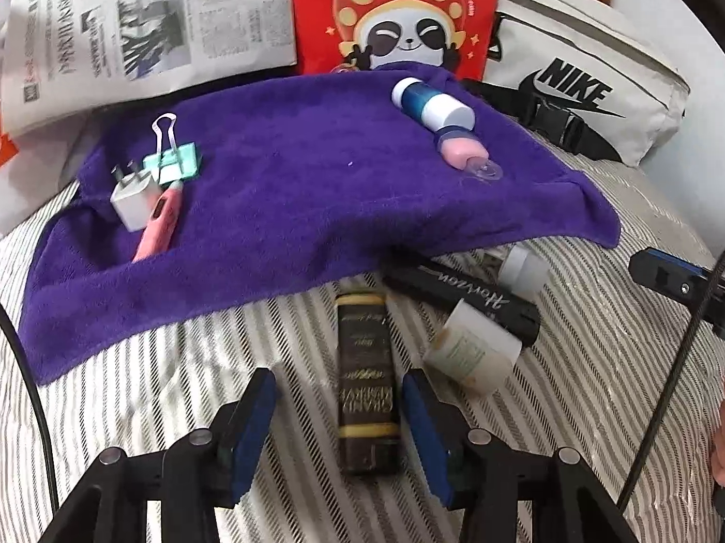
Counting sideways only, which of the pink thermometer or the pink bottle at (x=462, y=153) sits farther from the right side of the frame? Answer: The pink thermometer
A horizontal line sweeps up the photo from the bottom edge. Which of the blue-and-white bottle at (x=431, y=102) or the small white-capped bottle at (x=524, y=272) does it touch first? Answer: The small white-capped bottle
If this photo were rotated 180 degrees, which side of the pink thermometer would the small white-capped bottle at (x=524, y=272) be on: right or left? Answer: Left
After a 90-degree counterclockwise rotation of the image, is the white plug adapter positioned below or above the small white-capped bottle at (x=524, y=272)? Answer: Below
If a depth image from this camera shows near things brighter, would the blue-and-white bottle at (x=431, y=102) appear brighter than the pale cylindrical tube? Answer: No
